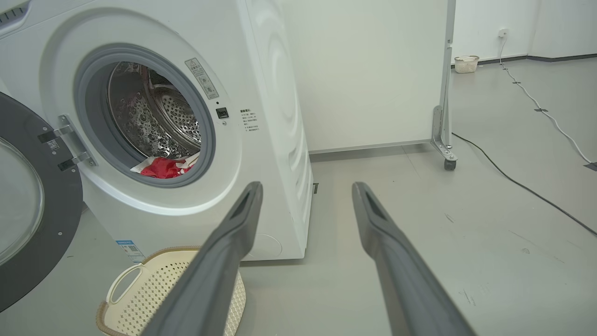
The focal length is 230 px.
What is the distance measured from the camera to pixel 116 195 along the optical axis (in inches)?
23.57

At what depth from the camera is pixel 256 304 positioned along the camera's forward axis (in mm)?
595

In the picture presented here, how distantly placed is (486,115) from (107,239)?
2.07 metres

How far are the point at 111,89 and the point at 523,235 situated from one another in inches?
45.89

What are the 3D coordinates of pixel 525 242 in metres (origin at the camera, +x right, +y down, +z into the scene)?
(0.623, 0.160, 0.604)

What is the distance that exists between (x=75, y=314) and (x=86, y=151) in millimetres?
504

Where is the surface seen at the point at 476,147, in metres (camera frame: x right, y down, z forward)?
(0.839, -0.175, 1.067)

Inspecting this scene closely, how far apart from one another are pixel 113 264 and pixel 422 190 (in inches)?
46.32

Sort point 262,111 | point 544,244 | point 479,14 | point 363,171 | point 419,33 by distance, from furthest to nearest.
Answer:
point 479,14
point 363,171
point 419,33
point 544,244
point 262,111

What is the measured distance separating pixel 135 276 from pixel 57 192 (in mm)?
256

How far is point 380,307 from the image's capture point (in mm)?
536

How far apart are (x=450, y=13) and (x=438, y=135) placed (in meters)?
0.46

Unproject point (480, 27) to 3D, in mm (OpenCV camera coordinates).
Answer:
(1812, -1556, 2200)

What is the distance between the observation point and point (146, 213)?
61.2 centimetres

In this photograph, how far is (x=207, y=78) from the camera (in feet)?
1.42

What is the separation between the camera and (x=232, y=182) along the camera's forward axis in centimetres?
54.6

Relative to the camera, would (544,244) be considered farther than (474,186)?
No

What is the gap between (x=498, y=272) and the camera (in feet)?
1.81

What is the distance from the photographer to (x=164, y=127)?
2.438ft

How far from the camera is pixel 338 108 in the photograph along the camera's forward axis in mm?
994

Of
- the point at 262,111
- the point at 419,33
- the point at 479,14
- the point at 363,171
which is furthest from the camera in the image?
the point at 479,14

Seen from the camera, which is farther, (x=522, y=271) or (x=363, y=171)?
(x=363, y=171)

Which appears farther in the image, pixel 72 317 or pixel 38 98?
pixel 72 317
